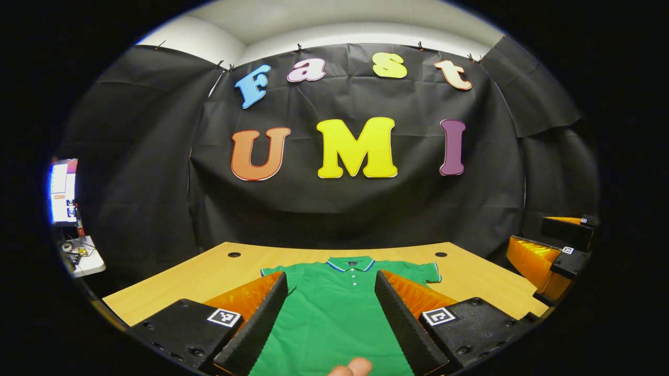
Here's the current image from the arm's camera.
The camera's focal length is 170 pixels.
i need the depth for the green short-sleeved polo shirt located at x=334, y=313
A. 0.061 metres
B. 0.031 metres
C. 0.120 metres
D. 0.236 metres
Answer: D
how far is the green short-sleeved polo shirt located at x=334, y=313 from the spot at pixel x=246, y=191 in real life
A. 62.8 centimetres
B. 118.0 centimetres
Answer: A
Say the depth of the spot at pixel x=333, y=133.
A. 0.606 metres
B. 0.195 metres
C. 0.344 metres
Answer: A
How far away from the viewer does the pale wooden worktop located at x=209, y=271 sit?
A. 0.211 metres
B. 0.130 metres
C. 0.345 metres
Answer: C
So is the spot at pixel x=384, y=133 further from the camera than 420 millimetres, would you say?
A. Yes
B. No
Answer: A
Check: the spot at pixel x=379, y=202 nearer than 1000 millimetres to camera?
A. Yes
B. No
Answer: A
